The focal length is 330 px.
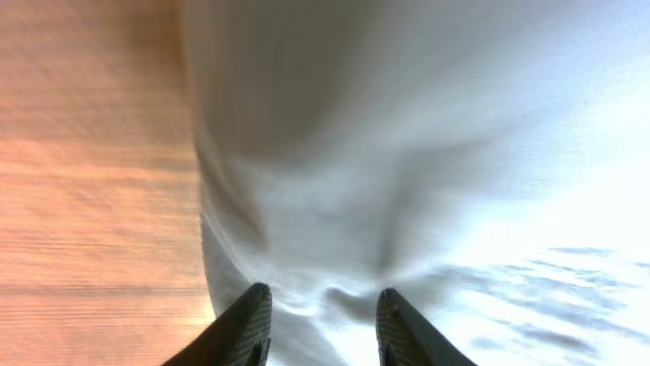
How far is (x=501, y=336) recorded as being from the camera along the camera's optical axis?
7.83 inches

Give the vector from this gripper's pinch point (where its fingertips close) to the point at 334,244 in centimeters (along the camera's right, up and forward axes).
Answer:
(0.5, 0.8, 4.8)

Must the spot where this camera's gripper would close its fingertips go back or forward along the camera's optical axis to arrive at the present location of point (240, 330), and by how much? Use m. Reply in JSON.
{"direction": "back", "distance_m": 0.028}

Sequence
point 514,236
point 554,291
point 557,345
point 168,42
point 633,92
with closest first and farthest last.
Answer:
point 168,42 → point 633,92 → point 514,236 → point 554,291 → point 557,345

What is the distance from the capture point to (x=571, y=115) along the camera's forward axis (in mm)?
116

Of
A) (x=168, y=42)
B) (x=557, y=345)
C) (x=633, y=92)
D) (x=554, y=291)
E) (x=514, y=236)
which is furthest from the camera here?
(x=557, y=345)

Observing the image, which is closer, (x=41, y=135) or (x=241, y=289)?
(x=41, y=135)

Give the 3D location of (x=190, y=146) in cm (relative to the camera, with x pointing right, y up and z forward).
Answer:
(-4.6, 1.3, 11.2)

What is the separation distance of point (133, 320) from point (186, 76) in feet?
0.439

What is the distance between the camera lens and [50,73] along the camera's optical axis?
0.095m

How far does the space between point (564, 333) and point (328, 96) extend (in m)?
0.213

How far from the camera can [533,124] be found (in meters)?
0.117

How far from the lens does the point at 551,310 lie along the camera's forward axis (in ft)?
0.613

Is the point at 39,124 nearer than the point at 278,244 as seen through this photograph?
Yes

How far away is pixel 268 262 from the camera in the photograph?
14.7cm

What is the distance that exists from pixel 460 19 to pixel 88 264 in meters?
0.170

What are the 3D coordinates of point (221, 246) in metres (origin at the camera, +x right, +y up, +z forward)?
(-0.044, -0.026, 0.140)

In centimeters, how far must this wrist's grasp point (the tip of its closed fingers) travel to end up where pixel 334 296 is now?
7.3

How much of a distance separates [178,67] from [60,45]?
31 mm

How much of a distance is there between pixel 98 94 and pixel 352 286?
0.129 meters

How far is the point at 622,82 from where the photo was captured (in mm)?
111

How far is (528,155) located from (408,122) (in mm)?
51

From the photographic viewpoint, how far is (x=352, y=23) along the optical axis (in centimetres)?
9.3

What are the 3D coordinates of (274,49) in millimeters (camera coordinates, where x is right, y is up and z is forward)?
(-15, 39, 95)

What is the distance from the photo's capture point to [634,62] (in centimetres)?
10.7

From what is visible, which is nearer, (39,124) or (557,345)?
(39,124)

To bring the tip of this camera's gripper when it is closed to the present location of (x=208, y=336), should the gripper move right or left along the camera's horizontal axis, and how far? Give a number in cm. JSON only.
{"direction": "left", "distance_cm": 2.2}
